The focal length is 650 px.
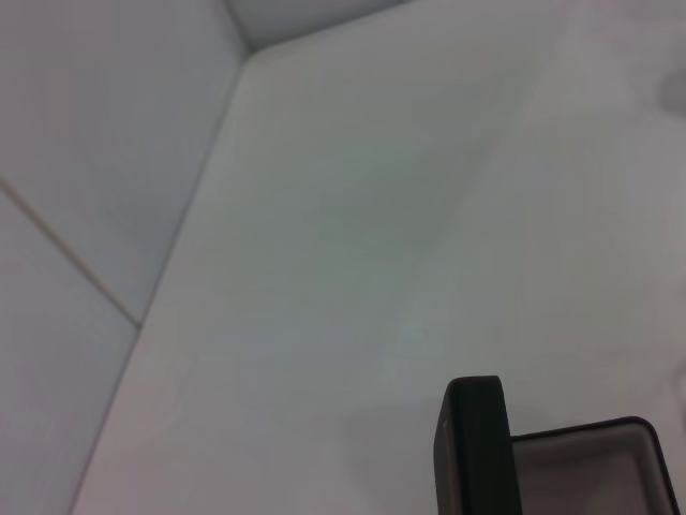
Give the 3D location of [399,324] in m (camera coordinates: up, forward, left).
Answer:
(-0.043, 0.434, -0.042)

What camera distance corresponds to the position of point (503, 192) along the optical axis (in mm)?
477

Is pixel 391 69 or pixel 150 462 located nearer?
pixel 150 462

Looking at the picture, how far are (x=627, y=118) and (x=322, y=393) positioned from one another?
294 millimetres

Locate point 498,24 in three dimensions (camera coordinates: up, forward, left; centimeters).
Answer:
(22.4, 62.4, -15.5)

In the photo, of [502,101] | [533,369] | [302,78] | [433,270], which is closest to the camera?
[533,369]

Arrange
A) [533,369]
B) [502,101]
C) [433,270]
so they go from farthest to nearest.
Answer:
[502,101]
[433,270]
[533,369]

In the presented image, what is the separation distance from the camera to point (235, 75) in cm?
73.0

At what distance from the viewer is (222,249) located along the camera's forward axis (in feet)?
1.848

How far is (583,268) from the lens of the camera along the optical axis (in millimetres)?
407

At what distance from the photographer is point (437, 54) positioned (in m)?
0.632

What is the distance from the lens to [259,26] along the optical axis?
73.9cm

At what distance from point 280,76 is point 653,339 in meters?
0.501

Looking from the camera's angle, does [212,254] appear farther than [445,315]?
Yes

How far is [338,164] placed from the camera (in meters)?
0.581

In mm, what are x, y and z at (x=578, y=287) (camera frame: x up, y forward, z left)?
(-16, 400, -148)

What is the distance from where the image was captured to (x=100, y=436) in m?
0.469

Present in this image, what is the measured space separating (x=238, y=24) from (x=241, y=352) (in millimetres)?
419

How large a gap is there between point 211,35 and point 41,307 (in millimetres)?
360

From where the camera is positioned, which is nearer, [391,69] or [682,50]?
[682,50]

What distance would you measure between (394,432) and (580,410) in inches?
4.05

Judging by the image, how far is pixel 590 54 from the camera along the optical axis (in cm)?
53.8

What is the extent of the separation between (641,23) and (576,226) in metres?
0.223
